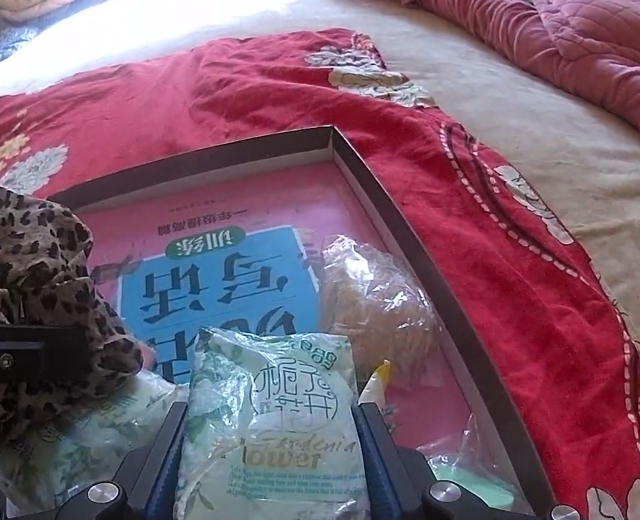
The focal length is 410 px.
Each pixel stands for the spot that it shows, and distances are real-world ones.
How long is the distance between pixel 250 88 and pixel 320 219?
8.16 inches

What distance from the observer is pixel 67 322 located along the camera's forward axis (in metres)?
0.127

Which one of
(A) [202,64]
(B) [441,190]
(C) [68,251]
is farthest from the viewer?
(A) [202,64]

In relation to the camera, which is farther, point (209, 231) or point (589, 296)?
point (209, 231)

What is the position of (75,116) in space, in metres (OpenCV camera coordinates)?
(-0.314, -0.200, 0.454)

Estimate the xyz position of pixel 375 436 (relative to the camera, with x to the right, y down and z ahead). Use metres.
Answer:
(0.015, 0.043, 0.096)

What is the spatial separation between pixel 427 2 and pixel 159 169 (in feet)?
2.443

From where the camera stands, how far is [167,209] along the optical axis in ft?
0.912

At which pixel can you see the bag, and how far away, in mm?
[379, 304], 167 mm

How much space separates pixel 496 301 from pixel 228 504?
0.608 ft

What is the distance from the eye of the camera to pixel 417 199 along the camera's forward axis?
27.6 cm

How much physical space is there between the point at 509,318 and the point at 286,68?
37.5 centimetres

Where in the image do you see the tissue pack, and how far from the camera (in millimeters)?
(278, 451), 89 millimeters

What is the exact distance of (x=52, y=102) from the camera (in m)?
0.477

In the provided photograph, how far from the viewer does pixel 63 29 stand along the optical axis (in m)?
1.063

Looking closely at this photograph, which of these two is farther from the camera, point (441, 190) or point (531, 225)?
point (441, 190)

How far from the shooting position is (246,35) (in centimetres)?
62.8

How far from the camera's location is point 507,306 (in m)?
0.213

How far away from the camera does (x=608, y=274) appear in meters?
0.231
